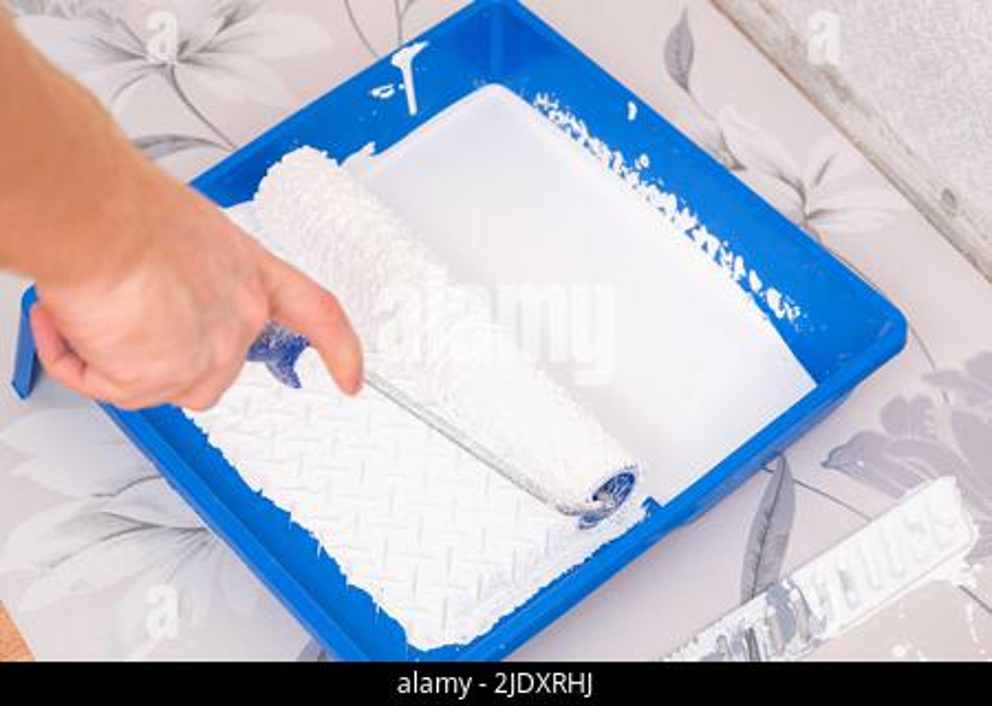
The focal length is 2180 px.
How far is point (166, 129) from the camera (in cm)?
118.3
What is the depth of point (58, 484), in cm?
107.0
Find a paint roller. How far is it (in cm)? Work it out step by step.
Position in the image: (435, 343)
Endpoints: (263, 179), (611, 510)
Apparent size = √((611 − 263)² + (510 − 179)²) = 480 px
Real size ≈ 23.0 cm
Depth = focal length × real size / apparent size = 2180 × 23.0 / 480 = 104.5 cm
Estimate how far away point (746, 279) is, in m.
1.107
